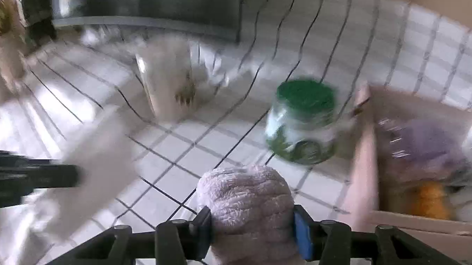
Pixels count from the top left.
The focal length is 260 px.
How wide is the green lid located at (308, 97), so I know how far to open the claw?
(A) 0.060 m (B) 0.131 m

A

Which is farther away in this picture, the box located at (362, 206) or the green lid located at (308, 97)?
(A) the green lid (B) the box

A

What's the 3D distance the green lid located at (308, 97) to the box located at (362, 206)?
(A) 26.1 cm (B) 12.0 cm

B

